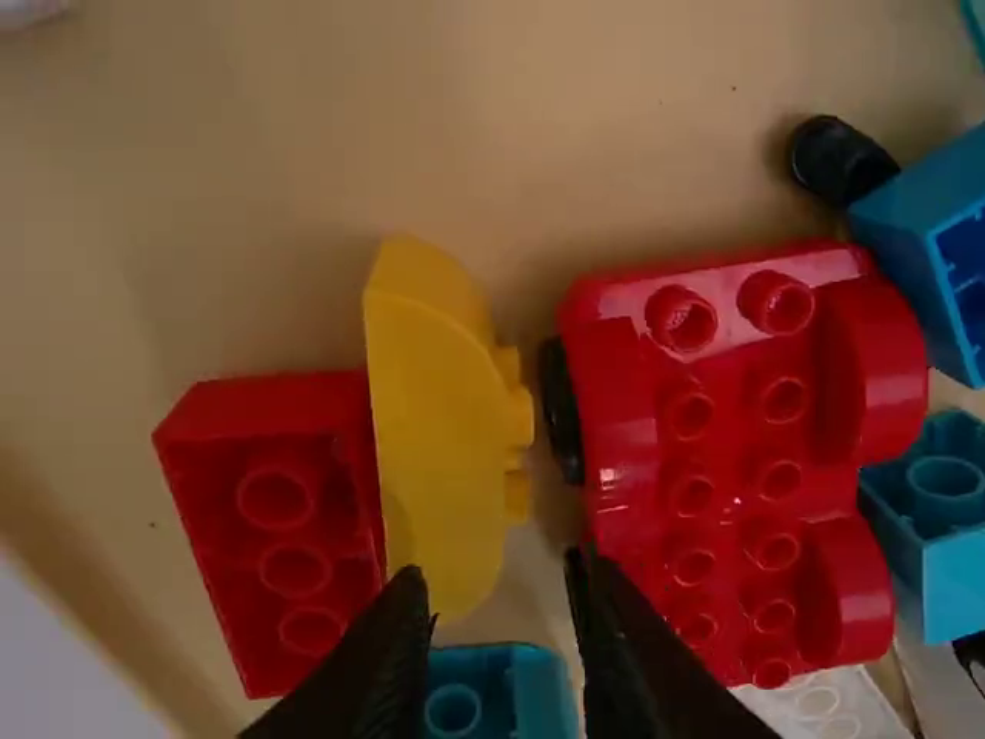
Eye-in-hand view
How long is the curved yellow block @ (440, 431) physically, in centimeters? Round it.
About 6 centimeters, I think.
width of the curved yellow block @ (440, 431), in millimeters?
Close to 24 millimeters.
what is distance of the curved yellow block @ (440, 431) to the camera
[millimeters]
Maybe 91 millimeters.
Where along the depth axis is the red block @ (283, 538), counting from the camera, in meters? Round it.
0.10 meters, roughly.
